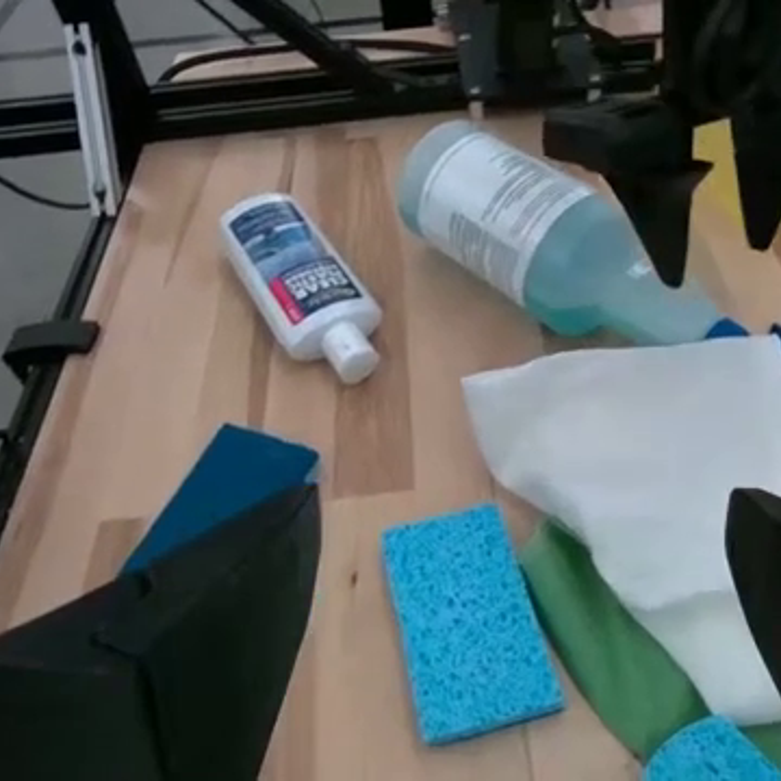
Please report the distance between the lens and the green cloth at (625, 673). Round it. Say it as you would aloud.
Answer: Thirty-two centimetres
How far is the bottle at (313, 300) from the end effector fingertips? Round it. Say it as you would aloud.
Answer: Thirty-six centimetres
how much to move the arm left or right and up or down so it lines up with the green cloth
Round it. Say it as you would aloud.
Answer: Six centimetres to the right / seventeen centimetres down
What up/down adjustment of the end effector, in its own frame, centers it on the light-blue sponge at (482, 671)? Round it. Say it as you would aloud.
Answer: Seventeen centimetres down
